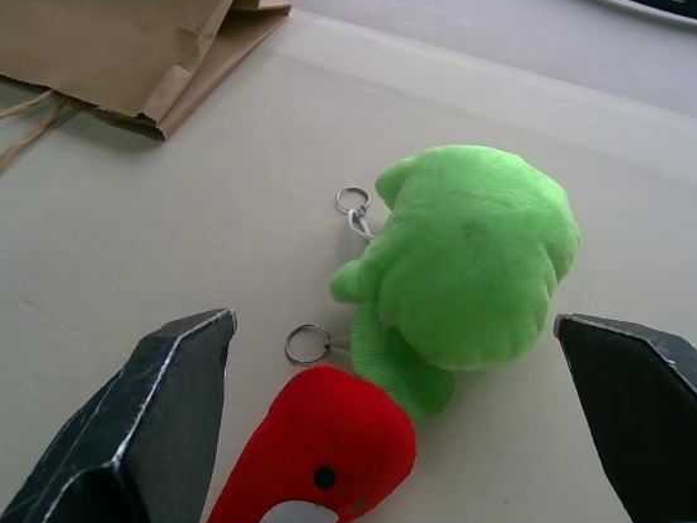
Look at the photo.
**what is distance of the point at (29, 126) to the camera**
Depth: 10.9 in.

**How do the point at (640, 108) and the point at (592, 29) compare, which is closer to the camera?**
The point at (640, 108) is closer to the camera.

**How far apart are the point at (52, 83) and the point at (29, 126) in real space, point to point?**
Roughly 1.1 in.

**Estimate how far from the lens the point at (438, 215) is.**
6.7 in or so.

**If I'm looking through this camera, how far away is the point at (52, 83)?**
11.2 in from the camera.

